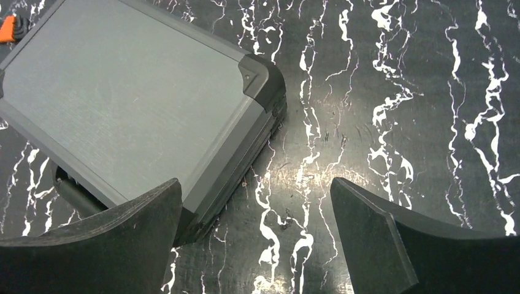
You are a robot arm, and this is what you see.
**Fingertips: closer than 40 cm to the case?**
Yep

